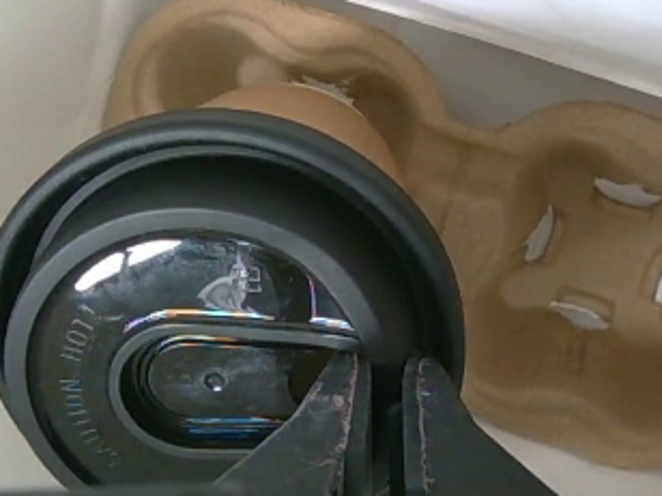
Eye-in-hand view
The depth at point x=465, y=185 is 11.2 inches.
The depth at point x=445, y=228 is 11.4 inches.
The depth at point x=33, y=434 is 6.0 inches.
The depth at point x=353, y=346 is 5.4 inches.
The depth at point x=289, y=147 is 5.4 inches.
